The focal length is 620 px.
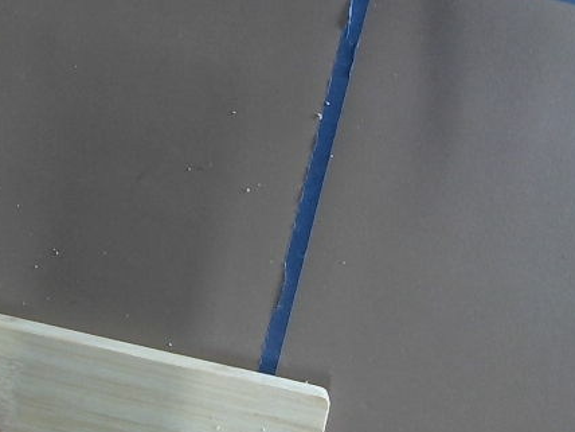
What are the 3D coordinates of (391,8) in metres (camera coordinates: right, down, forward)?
(0.057, -0.114, 0.337)

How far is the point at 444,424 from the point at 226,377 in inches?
4.91

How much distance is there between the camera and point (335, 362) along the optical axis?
1.155 ft

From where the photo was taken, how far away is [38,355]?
0.34 m

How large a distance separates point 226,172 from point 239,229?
3.2 cm

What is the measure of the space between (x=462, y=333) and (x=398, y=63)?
15.3 cm

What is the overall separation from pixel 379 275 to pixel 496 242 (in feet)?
0.22

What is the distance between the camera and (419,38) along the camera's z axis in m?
0.34

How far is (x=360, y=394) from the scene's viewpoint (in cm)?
35.4

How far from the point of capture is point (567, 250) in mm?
349

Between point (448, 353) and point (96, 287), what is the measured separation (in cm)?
20.0

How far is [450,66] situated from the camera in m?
0.34

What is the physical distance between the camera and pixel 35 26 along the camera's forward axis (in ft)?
1.10

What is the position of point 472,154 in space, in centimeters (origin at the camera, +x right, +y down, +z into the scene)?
(10.2, -3.4, 34.4)

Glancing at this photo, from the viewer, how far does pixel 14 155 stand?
0.34 meters

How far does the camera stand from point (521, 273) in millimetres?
350

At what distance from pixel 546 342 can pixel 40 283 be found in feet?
0.93

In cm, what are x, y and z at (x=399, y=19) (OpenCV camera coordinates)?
(6.2, -10.8, 33.7)
